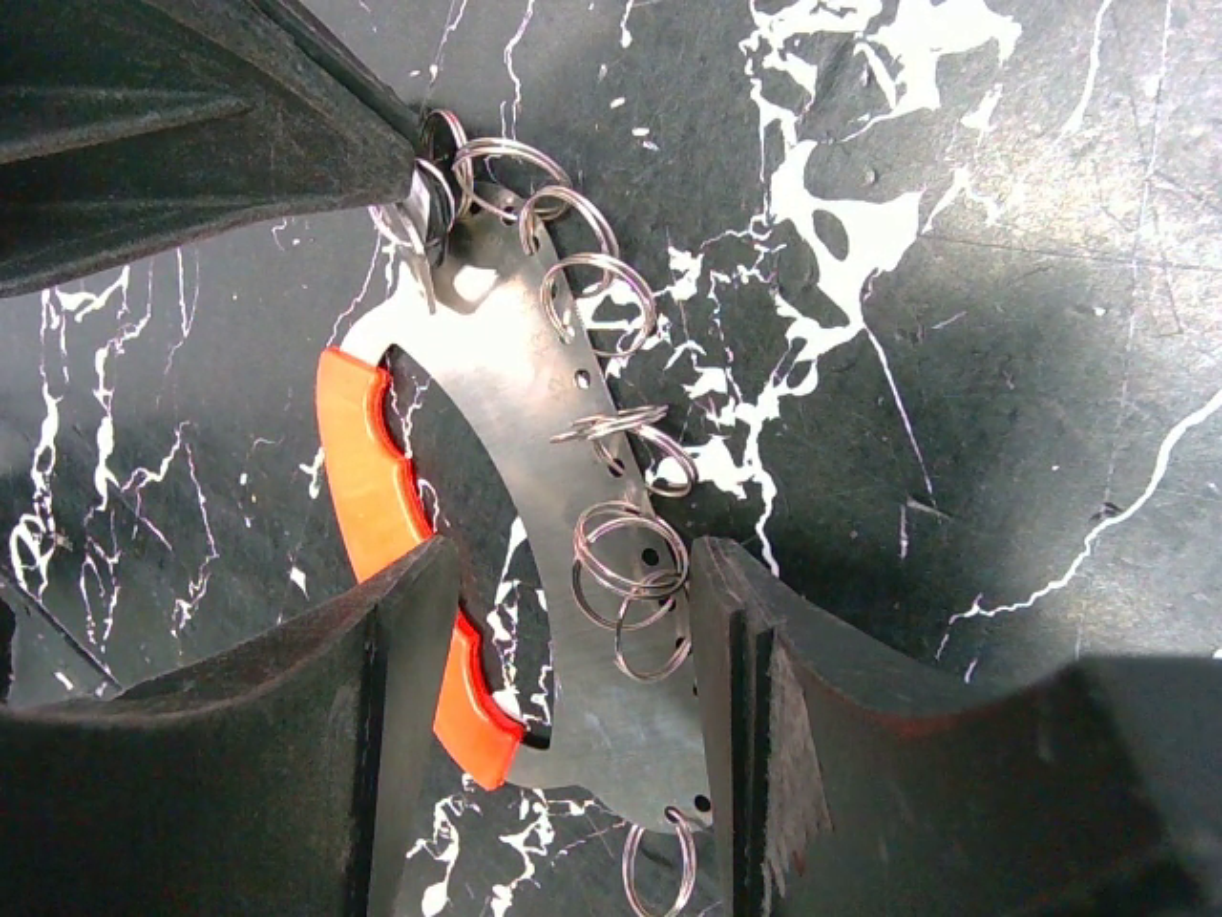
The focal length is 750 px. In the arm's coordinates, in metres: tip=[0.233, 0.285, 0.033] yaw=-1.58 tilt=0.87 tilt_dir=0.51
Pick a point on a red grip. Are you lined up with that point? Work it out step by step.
Red grip: at (371, 478)
Spot straight below the gripper: (609, 533)
Error right in the image ≈ -0.066 m
Error up in the image ≈ 0.007 m
Image right, in the arm's axes = (cos(yaw), sin(yaw)) = (cos(-1.58), sin(-1.58)) = (-0.009, -1.000)
Image up, in the arm's axes = (-sin(yaw), cos(yaw)) = (1.000, -0.009)
Move = error right * image right + error up * image up = -0.066 * (-0.009, -1.000) + 0.007 * (1.000, -0.009) = (0.008, 0.066) m
New position = tip + move = (0.233, 0.285) + (0.008, 0.066) = (0.241, 0.351) m
Distance to move = sqrt(0.008^2 + 0.066^2) = 0.066 m
Lined up (within 0.02 m)? 0.066 >= 0.02, so no
